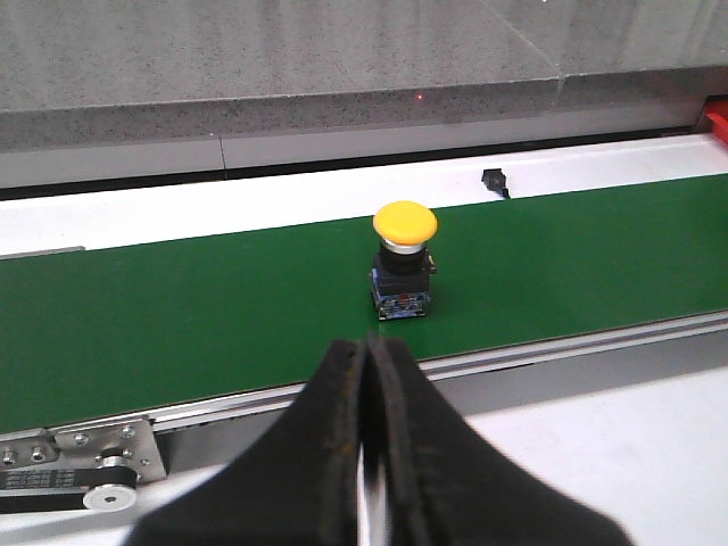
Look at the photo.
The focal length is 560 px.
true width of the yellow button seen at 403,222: 37 mm
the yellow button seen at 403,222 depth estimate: 326 mm
